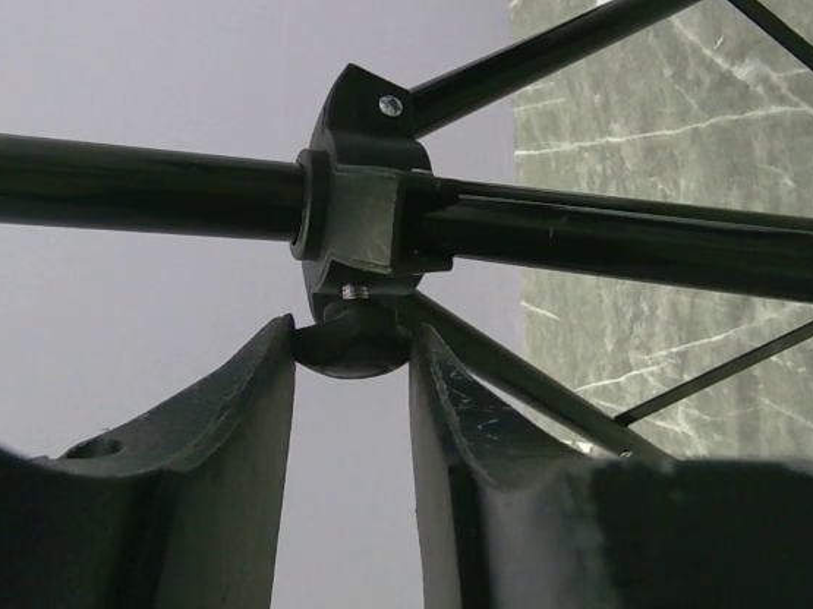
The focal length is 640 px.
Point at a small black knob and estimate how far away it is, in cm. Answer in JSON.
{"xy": [349, 357], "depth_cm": 13.8}
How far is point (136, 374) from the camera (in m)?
0.516
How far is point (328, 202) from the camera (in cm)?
14.0
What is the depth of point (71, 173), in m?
0.127
